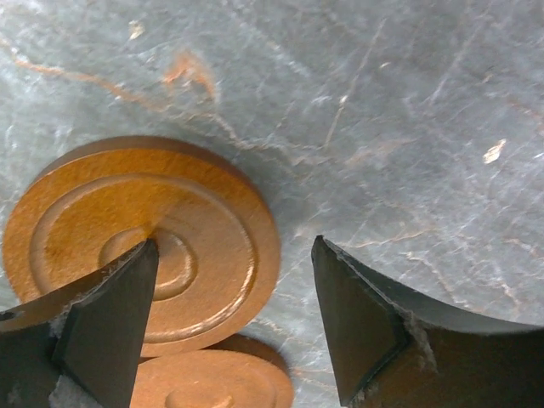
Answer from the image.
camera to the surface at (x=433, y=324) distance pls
Approximately 66 millimetres.

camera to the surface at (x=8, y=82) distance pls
Approximately 110 millimetres.

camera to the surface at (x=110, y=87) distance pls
Approximately 116 millimetres.

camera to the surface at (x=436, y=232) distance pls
Approximately 177 millimetres.

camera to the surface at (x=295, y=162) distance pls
Approximately 144 millimetres.

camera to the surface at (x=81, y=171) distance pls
Approximately 123 millimetres.

